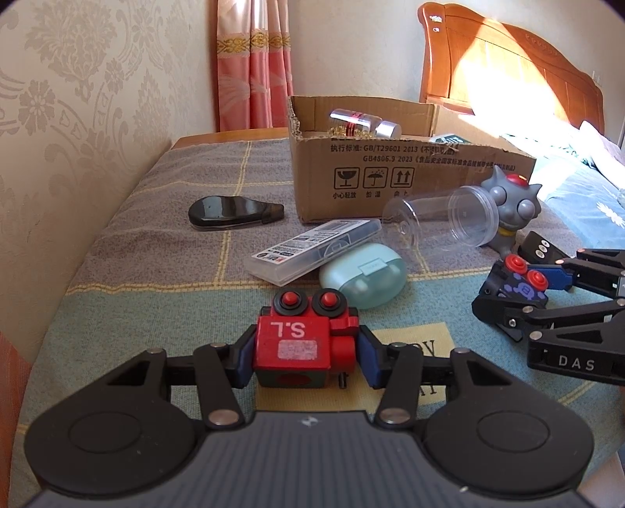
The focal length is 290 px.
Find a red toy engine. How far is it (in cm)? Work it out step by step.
Pixel: (302, 344)
Endpoints: (255, 338), (355, 338)
Span in pixels = 355 - 255 = 100 px
Physical span ≈ 4.7 cm
Distance = focal length · physical span / span in pixels = 290 · 4.7 / 100 = 13.6 cm
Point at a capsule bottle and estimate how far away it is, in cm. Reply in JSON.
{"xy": [365, 123], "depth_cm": 32.9}
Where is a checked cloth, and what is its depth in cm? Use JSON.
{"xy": [136, 289], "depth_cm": 19.2}
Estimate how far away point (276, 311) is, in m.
0.144
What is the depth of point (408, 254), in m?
0.228
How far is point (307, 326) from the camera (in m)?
0.135
